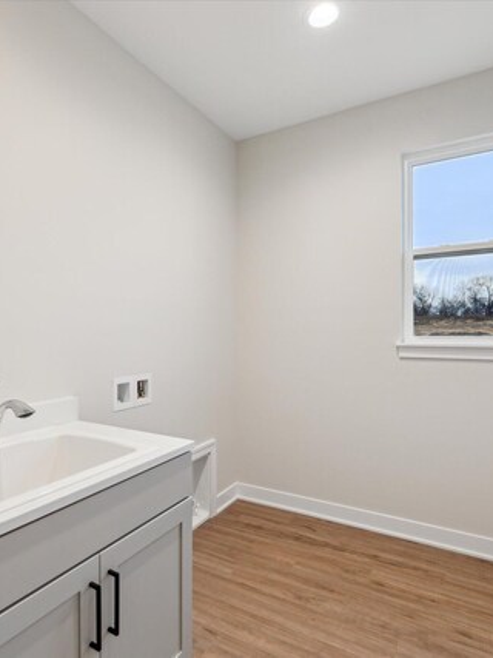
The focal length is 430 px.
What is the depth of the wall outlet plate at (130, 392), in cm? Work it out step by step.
Edges: (113, 392), (150, 392)
Real size ≈ 18.7 cm
Size in the image = 150 - 113 = 37 px
Depth = focal length × real size / size in the image = 430 × 18.7 / 37 = 217.3 cm
